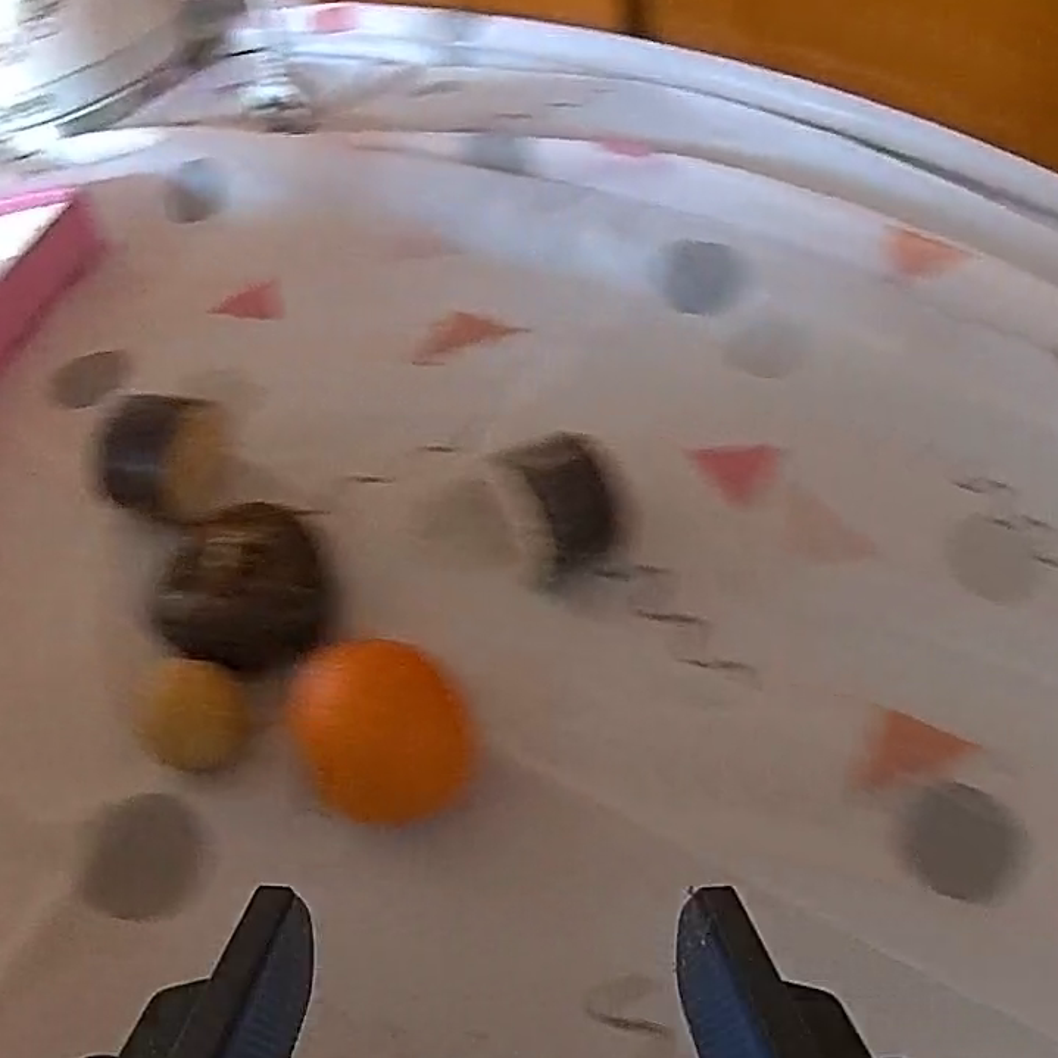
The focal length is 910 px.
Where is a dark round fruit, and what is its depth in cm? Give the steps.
Location: (246, 590)
Opposite edges: (224, 665), (274, 505)
Span in the image = sqrt((274 - 224)**2 + (665 - 505)**2) = 168 px
Real span ~ 4.2 cm
Distance from the camera = focal length * real span / span in the image = 910 * 4.2 / 168 = 22.8 cm
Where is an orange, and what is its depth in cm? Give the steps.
Location: (377, 717)
Opposite edges: (347, 642), (418, 819)
Span in the image = sqrt((418 - 347)**2 + (819 - 642)**2) = 191 px
Real span ~ 3.9 cm
Distance from the camera = focal length * real span / span in the image = 910 * 3.9 / 191 = 18.6 cm
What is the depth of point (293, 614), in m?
0.21
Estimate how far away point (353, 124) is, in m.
0.38
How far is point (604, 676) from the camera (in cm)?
21.6
